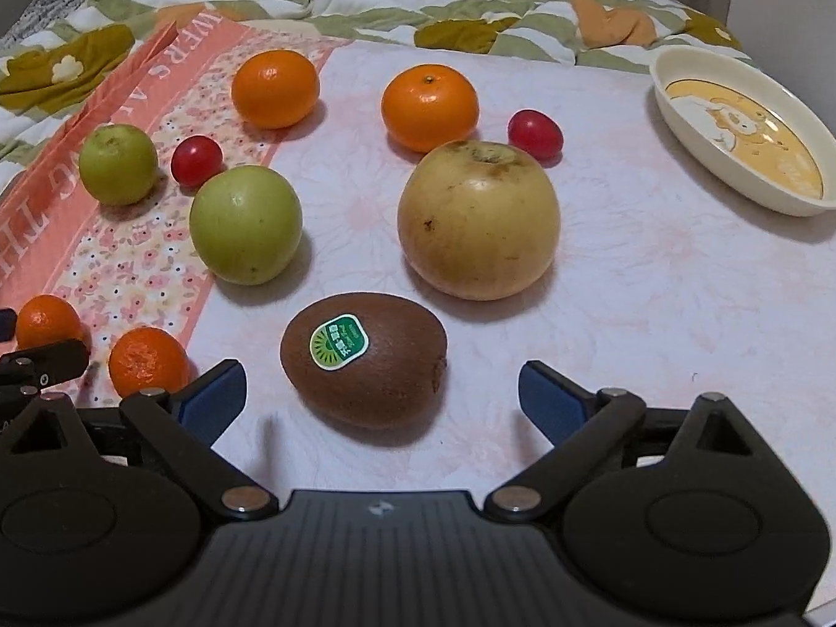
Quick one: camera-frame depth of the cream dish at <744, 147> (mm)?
266mm or so.
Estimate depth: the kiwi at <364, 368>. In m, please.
0.15m or so.
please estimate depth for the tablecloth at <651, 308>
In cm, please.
Its depth is about 20cm.
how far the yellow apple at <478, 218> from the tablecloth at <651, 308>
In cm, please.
11cm or so.
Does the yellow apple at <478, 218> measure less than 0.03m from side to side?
no
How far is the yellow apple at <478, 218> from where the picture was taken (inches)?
It's roughly 7in from the lens.
